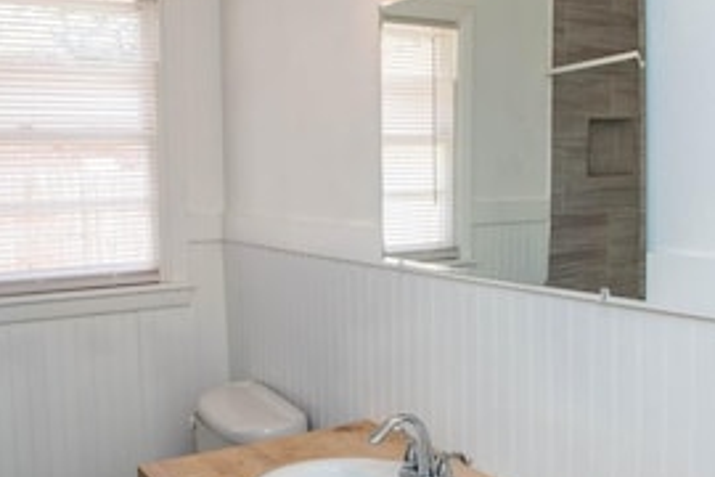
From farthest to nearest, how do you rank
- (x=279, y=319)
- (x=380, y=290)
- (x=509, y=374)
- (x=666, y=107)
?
(x=279, y=319)
(x=380, y=290)
(x=509, y=374)
(x=666, y=107)

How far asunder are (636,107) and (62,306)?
6.37 ft

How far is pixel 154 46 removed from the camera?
277 cm

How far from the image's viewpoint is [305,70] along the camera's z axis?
2.33 m

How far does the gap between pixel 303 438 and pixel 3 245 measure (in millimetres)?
1240

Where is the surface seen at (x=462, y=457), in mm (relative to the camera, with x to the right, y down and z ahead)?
(223, 467, 1770)

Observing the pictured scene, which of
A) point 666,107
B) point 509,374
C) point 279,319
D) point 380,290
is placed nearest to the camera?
point 666,107

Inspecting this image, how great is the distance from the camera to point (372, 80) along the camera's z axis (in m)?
2.04

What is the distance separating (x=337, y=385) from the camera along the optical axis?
227 cm

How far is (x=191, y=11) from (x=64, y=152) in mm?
642

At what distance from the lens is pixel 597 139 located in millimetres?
1431

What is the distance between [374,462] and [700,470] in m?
0.70

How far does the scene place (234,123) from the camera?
279 cm

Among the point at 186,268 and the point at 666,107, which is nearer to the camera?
the point at 666,107

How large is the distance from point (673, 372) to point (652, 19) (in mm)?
569

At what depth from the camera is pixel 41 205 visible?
8.60 feet

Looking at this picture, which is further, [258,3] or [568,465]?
[258,3]

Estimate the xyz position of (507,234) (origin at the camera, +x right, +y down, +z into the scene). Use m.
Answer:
(0.30, -0.01, 1.64)

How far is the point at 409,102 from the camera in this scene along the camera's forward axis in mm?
1919

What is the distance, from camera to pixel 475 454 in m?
1.76

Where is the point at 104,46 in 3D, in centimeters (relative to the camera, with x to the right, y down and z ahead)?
(-83, -63, 269)

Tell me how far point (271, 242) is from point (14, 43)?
1.01 meters
